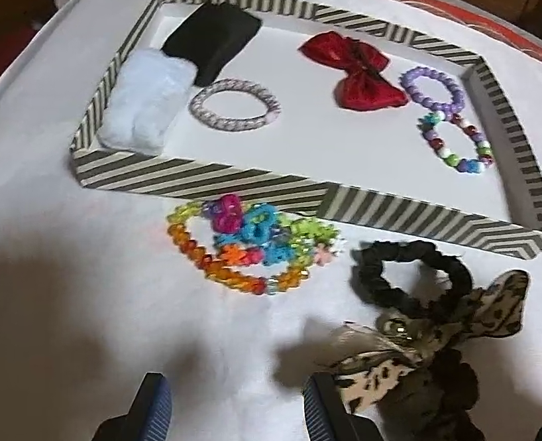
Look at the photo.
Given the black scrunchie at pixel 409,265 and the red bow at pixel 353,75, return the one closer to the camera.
black scrunchie
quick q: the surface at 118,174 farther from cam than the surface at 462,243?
no
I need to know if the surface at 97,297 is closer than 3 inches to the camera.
no
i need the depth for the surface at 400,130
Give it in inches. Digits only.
12.5
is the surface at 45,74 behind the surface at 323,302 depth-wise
yes
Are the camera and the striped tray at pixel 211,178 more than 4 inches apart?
yes
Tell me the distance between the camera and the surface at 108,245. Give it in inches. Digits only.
8.6
